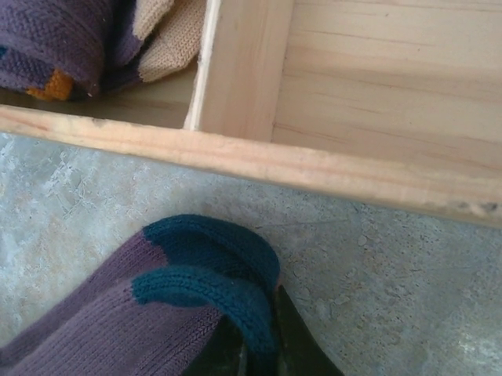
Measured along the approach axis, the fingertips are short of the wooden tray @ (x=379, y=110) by 21 mm.
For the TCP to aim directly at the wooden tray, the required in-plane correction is 35 mm right and 54 mm up.
